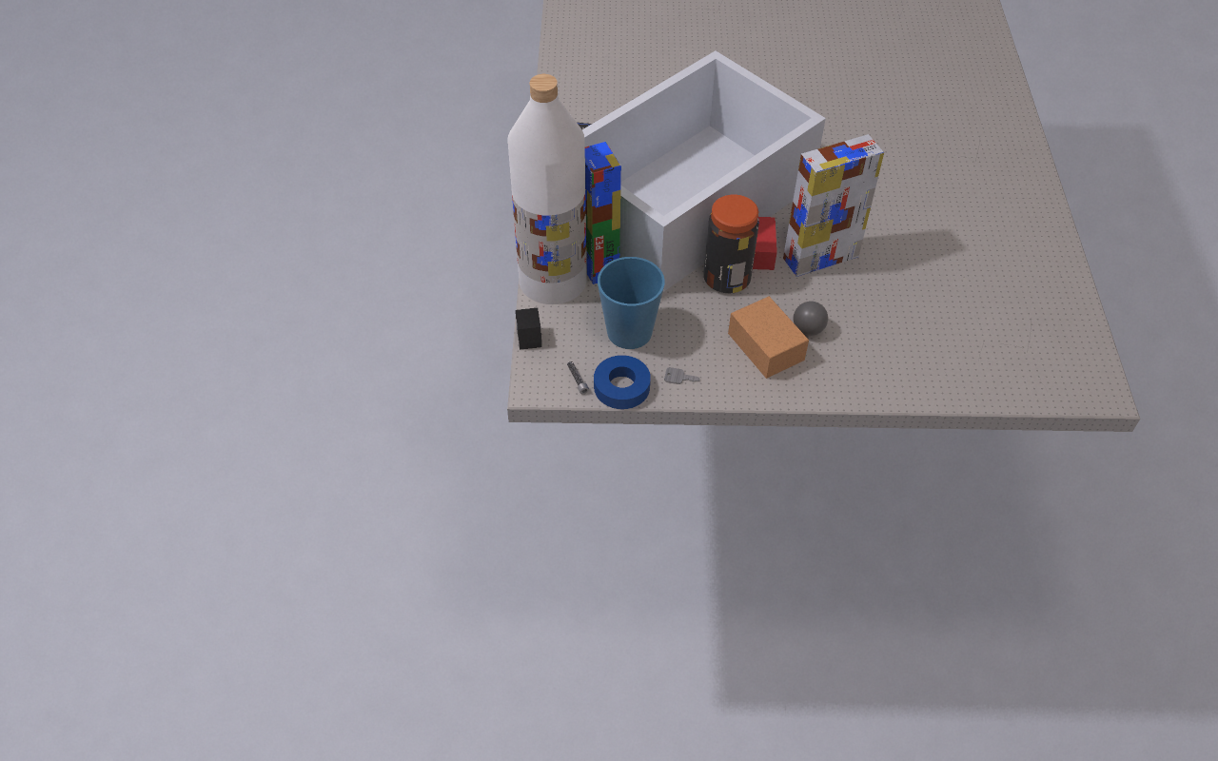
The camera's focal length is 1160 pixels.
(1) Estimate how far from the lens the jar seen at <731, 243> is. I need it in cm.
Solution: 142 centimetres.
(2) nearer the camera? the point at <740, 563> or the cup seen at <630, 288>
Solution: The cup seen at <630, 288>.
(3) camera to the ball seen at <811, 318> distance pls
I need it in cm.
Solution: 142 centimetres.
(4) Which is further into the scene, the box seen at <601, 207> or the point at <1117, 676>?
Solution: The point at <1117, 676>.
(5) Which is nearest the camera out of the point at <542, 255> and the point at <330, 708>?
Solution: The point at <542, 255>.
